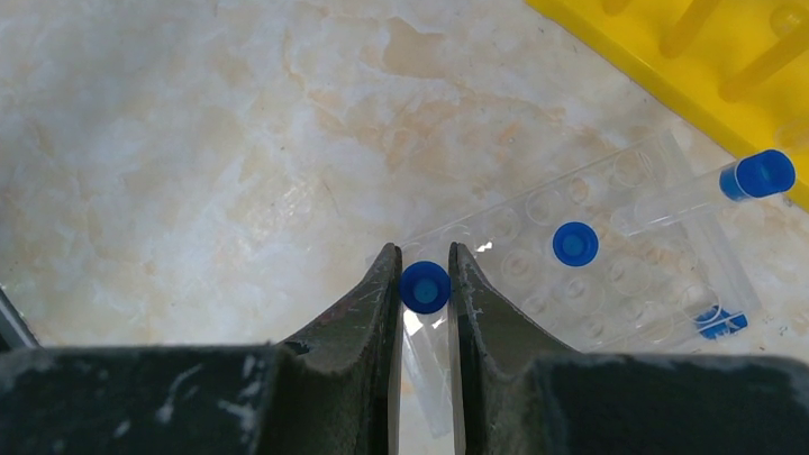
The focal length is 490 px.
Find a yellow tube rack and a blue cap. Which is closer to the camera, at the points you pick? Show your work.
Yellow tube rack: at (788, 44), depth: about 16.1 cm
Blue cap: at (576, 238), depth: about 13.7 cm
Comparison: 13.7 < 16.1
Closer: blue cap
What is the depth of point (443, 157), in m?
0.236
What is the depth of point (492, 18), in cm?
24.3
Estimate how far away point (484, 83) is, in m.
0.239
